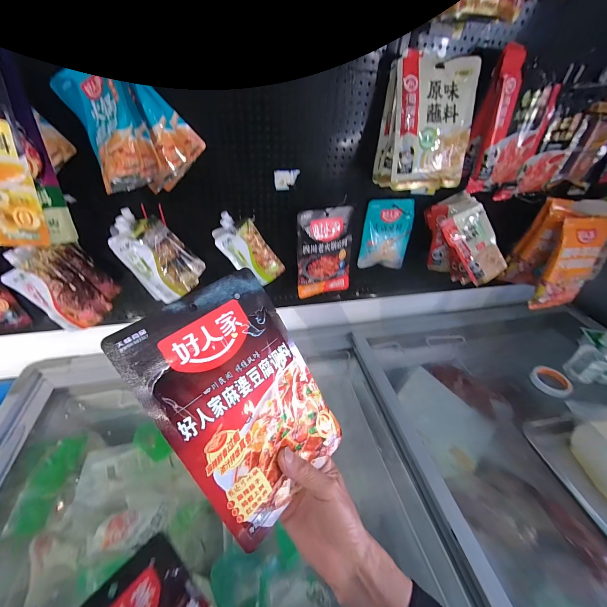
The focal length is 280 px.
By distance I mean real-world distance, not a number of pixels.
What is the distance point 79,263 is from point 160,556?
532 mm

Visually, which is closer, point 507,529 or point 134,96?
point 134,96

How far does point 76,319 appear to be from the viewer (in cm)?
54.3

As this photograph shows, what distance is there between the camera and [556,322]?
1.06 meters

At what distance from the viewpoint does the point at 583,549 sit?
58.0cm

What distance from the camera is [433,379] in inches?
35.92

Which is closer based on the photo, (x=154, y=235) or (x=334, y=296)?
(x=154, y=235)

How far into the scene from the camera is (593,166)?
29.08 inches

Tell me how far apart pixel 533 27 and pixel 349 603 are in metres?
0.94

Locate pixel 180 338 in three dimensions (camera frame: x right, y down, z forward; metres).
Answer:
(-0.119, 0.034, 0.268)

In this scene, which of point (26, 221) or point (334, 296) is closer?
point (26, 221)

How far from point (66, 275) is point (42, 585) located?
533mm

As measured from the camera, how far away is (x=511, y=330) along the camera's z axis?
1192 mm

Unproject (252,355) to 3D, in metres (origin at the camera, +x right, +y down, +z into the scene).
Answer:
(-0.055, 0.056, 0.299)

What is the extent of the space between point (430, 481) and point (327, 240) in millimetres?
568

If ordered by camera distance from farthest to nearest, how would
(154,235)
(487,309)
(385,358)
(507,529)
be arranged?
(487,309)
(385,358)
(507,529)
(154,235)

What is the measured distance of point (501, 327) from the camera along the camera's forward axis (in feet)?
3.98

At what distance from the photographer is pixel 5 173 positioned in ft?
1.25

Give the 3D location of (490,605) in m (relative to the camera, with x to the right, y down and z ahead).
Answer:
(0.297, 0.481, 0.442)

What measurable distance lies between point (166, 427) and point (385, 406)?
59.5 cm

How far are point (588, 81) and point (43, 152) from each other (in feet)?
3.47

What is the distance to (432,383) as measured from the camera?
0.91 m

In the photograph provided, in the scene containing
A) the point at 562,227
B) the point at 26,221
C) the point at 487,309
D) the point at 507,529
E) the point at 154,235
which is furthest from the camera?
the point at 487,309
